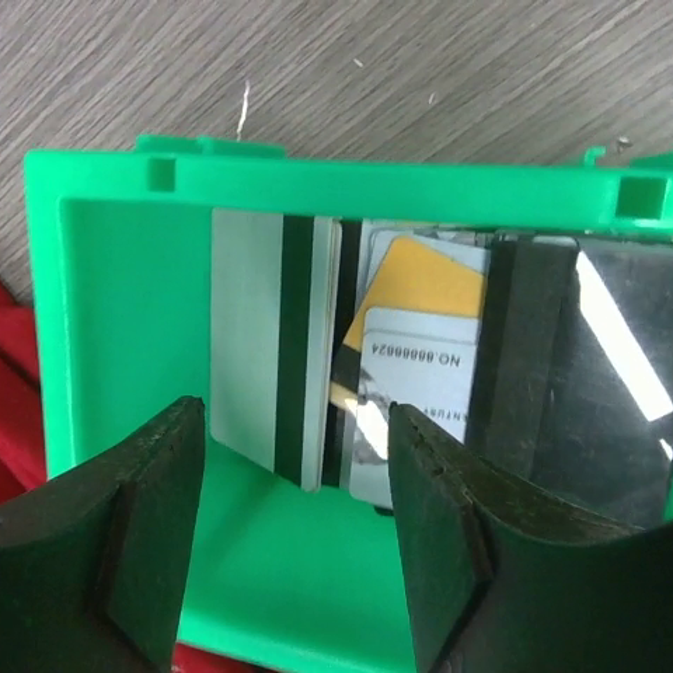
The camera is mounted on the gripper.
<question>What distance is the green tray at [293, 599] from the robot's fingertips (centimeters)? Roughly is fine.</question>
<answer>5 cm</answer>
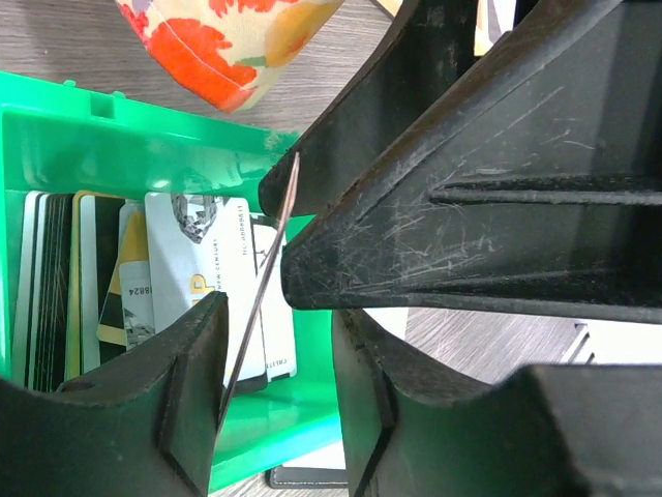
<question>What distance is the green tray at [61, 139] from the robot's fingertips (centimeters)? Roughly is fine.</question>
<answer>8 cm</answer>
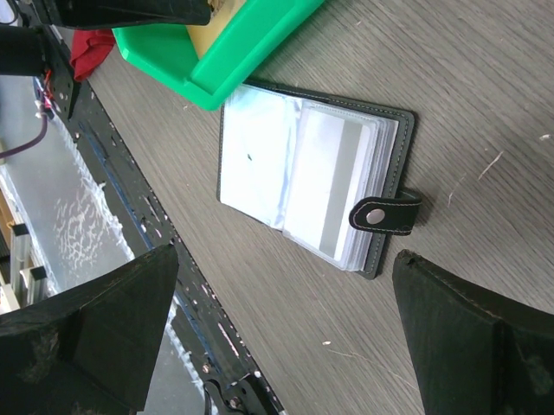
<question>What distance is the green tray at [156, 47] from the robot's fingertips (centimeters)? Roughly is fine.</question>
<answer>17 cm</answer>
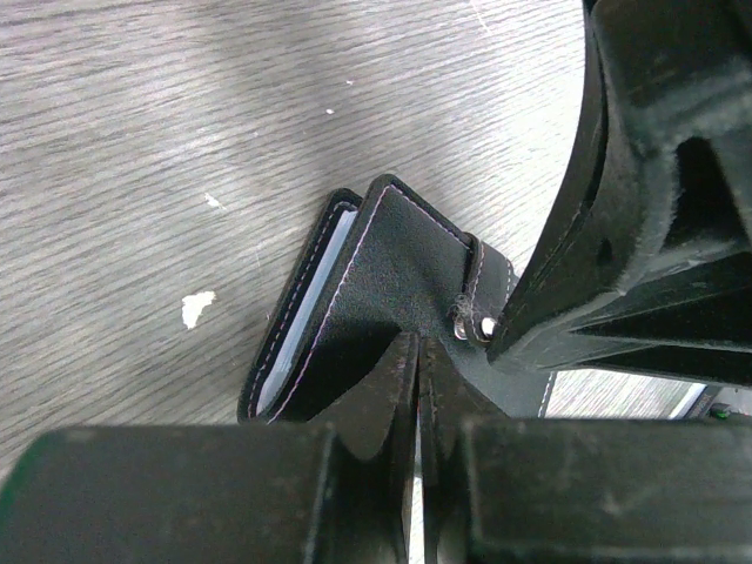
<question>What distance is the black card holder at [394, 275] from the robot's fingertips (centimeters)? Roughly is fine.</question>
<answer>2 cm</answer>
